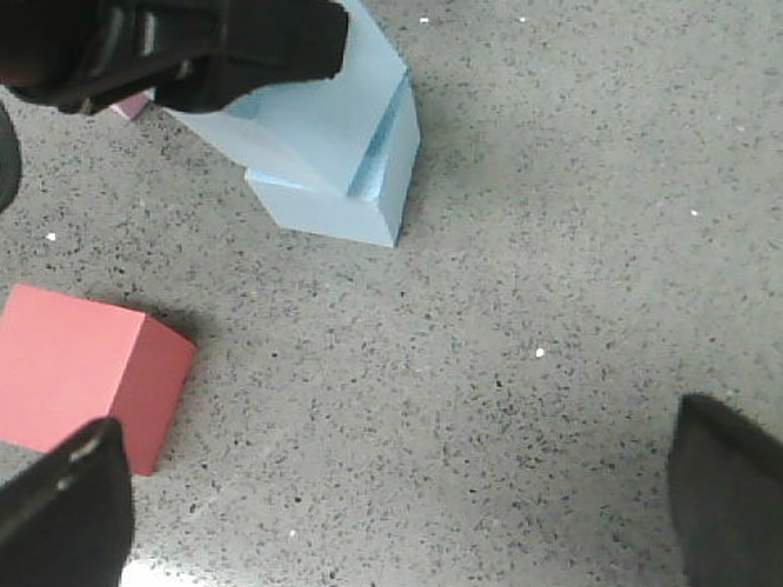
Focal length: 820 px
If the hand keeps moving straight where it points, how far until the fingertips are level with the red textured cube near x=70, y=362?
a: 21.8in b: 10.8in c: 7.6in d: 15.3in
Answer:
c: 7.6in
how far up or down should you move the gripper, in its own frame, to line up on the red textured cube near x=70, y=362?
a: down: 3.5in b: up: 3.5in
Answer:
a: down: 3.5in
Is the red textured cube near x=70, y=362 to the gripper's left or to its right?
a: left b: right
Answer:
a: left
